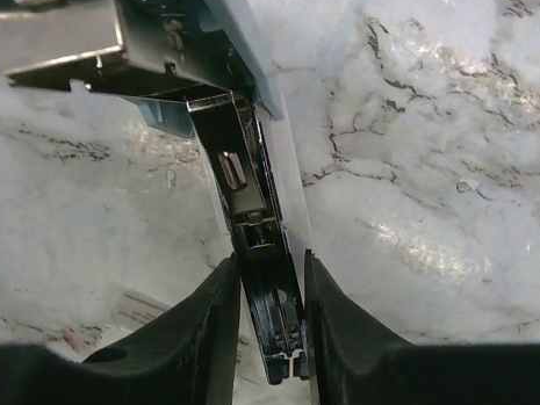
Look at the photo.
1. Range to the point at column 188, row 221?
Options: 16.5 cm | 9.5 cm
16.5 cm
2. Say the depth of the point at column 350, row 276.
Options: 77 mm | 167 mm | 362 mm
167 mm
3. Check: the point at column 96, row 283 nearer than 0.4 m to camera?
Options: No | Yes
Yes
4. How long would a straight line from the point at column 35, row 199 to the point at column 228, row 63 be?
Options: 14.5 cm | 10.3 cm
10.3 cm
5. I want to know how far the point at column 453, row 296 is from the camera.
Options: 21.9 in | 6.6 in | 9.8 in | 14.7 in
6.6 in
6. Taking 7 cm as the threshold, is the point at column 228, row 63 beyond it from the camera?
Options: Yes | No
Yes
